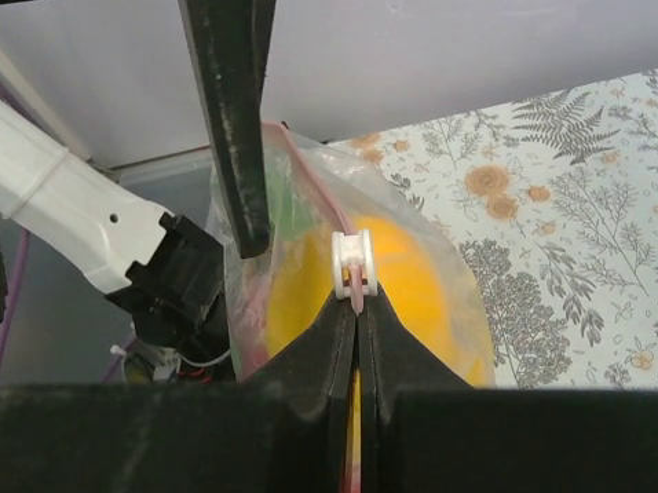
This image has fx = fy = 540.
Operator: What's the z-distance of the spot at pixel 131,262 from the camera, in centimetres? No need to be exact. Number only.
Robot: 39
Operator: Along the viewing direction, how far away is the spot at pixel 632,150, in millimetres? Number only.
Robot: 516
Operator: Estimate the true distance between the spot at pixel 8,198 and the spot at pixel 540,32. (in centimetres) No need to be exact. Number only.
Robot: 55
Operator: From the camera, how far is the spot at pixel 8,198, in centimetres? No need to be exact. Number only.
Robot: 35
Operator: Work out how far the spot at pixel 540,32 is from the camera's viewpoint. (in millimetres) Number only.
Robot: 590
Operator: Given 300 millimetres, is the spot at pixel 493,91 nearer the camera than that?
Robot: no
